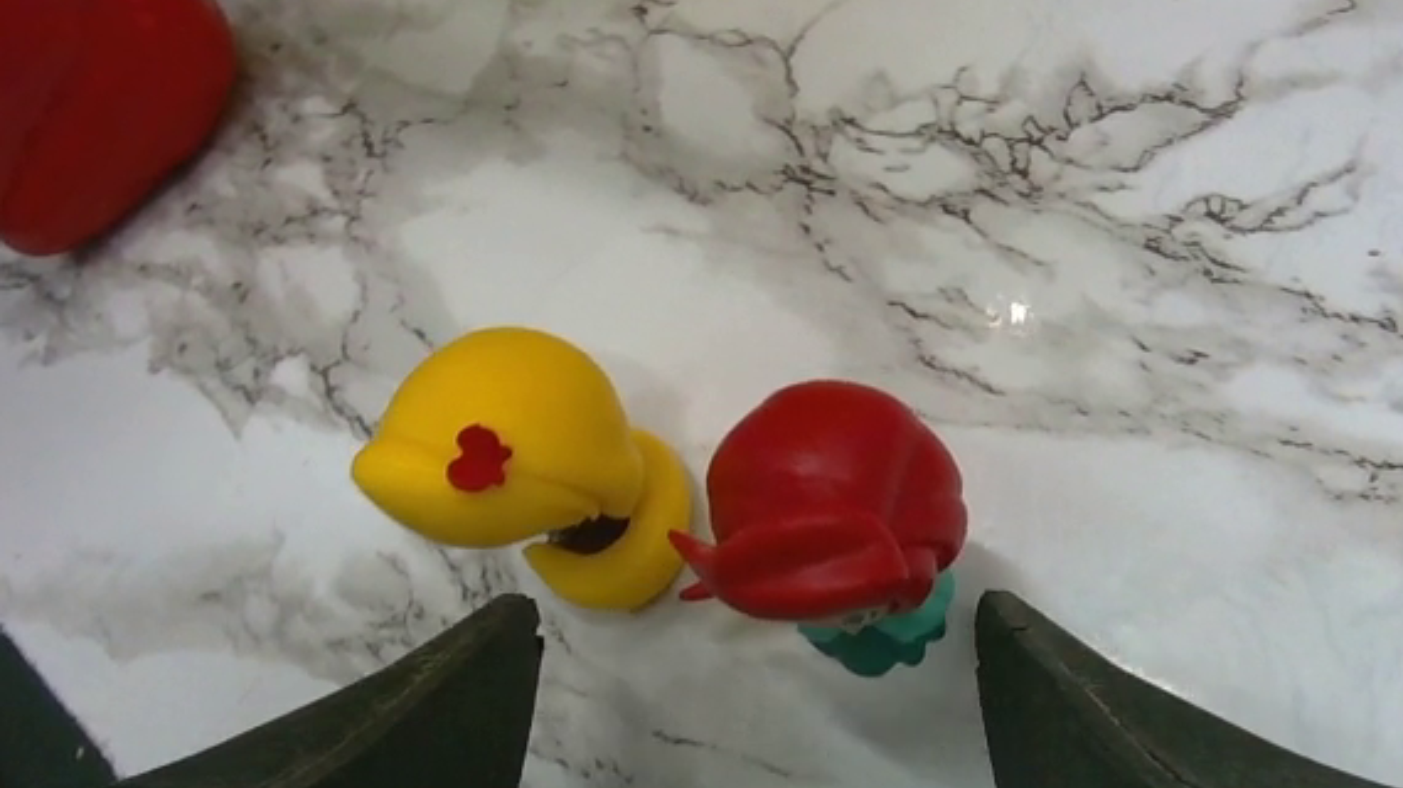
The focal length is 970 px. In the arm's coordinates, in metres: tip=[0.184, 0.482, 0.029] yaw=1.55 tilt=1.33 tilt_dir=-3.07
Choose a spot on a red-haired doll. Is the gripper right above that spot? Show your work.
Red-haired doll: at (840, 520)
Where the gripper would land: (791, 650)
Gap right in the picture: about 0.025 m
Gap up in the picture: about 0.000 m
Picture right, in the arm's axes = (cos(yaw), sin(yaw)) = (cos(1.55), sin(1.55)) = (0.021, 1.000)
Picture up, in the arm's axes = (-sin(yaw), cos(yaw)) = (-1.000, 0.021)
Move = gap right * picture right + gap up * picture up = 0.025 * (0.021, 1.000) + 0.000 * (-1.000, 0.021) = (0.001, 0.025) m
Target = tip + move = (0.184, 0.482) + (0.001, 0.025) = (0.185, 0.507) m
Length of the move = sqrt(0.001^2 + 0.025^2) = 0.025 m
Lined up (within 0.02 m)? 0.025 >= 0.02, so no
